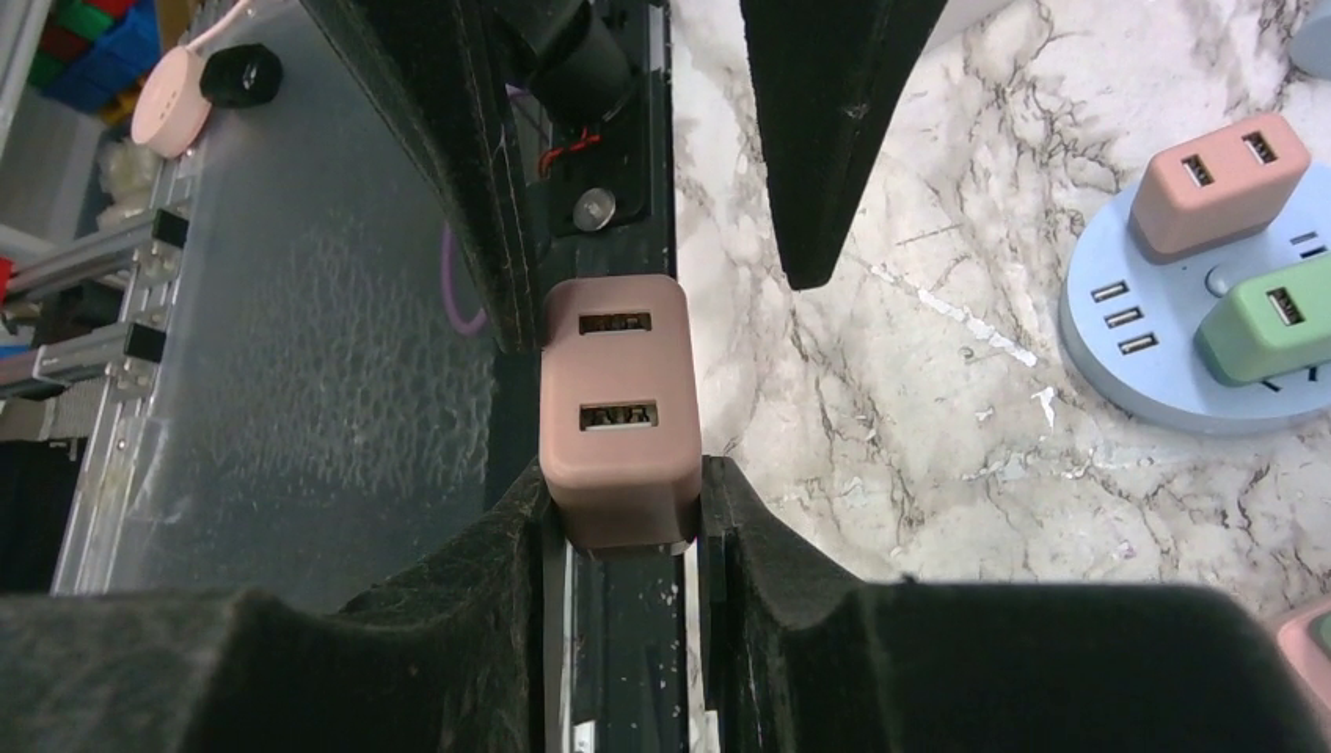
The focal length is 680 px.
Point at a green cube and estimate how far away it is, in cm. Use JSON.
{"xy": [1264, 333], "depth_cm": 20.9}
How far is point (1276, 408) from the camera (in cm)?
23.9
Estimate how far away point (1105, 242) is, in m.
0.276
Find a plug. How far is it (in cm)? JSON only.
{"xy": [622, 432], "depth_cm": 10.7}
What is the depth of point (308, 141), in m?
0.600
